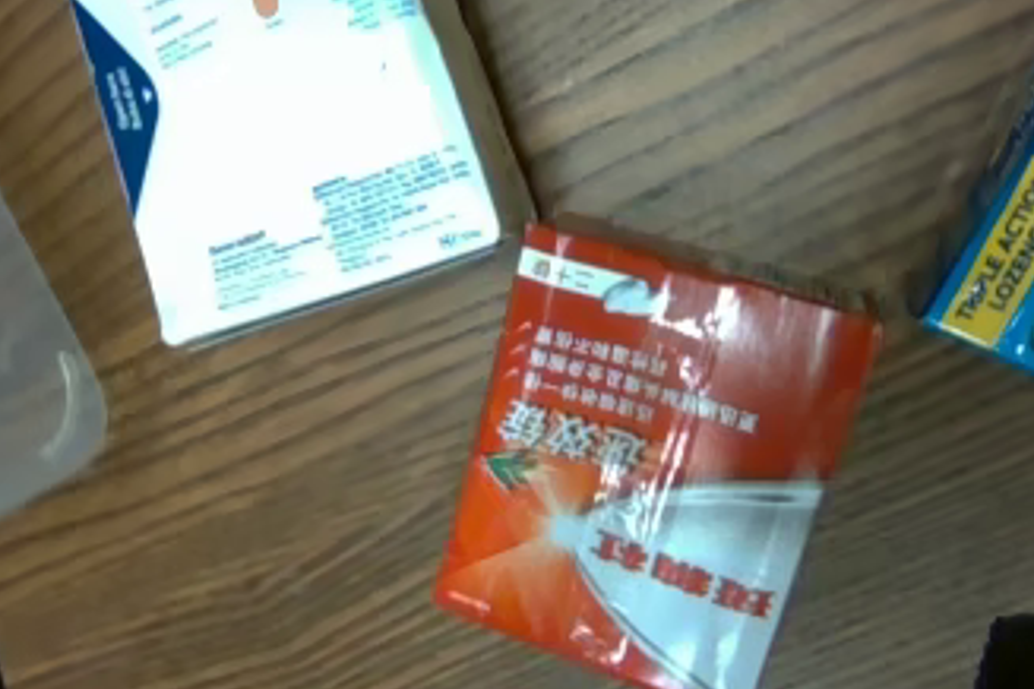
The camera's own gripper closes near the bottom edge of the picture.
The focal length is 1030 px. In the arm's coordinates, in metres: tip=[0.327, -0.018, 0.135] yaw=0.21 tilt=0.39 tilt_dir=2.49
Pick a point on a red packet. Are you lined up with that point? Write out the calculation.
Red packet: at (675, 393)
Where the gripper would land: (622, 398)
Gap right in the image ≈ 0.010 m
Gap up in the image ≈ 0.002 m
Image right, in the arm's axes = (cos(yaw), sin(yaw)) = (cos(0.21), sin(0.21)) = (0.978, 0.208)
Image up, in the arm's axes = (-sin(yaw), cos(yaw)) = (-0.208, 0.978)
Move = gap right × image right + gap up × image up = 0.010 × (0.978, 0.208) + 0.002 × (-0.208, 0.978) = (0.009, 0.004) m
New position = tip + move = (0.327, -0.018) + (0.009, 0.004) = (0.336, -0.014) m
Length of the move = √(0.009² + 0.004²) = 0.010 m
Lined up (within 0.02 m)? 0.010 < 0.02, so yes
